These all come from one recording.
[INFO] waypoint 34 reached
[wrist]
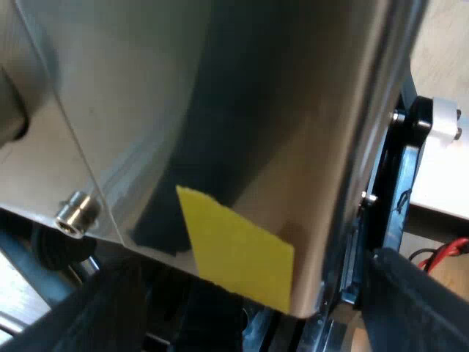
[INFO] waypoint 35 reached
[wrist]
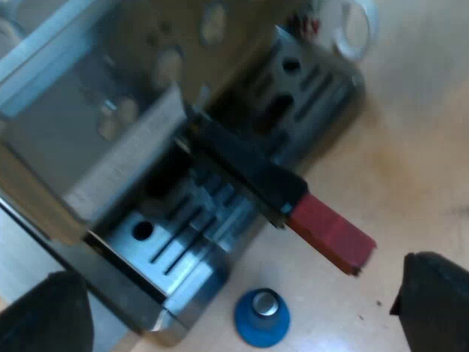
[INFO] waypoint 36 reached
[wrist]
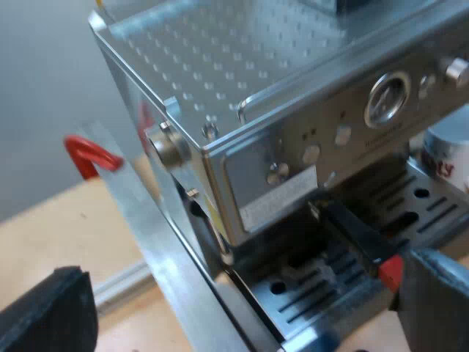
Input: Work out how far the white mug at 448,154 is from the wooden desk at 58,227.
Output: around 59.2 centimeters
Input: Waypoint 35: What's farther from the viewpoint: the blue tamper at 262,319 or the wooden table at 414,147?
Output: the wooden table
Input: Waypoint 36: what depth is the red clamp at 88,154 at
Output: around 71.5 centimeters
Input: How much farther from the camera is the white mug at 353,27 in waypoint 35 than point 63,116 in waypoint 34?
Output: 44.1 centimeters
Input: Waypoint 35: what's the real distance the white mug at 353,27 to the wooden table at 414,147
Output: around 15.4 centimeters
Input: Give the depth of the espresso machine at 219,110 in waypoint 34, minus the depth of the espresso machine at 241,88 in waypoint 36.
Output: -25.7 centimeters
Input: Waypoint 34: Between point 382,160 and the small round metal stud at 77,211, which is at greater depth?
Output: point 382,160
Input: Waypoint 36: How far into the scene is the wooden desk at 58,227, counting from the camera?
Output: around 72.5 centimeters
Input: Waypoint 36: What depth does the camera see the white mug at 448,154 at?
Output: around 58.8 centimeters
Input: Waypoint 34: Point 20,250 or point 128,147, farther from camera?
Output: point 20,250
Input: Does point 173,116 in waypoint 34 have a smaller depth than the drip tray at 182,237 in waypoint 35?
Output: yes
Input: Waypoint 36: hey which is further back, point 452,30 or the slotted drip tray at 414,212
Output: the slotted drip tray at 414,212
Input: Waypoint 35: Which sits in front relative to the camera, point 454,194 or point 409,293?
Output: point 409,293
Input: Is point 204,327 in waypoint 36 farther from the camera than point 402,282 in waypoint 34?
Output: yes
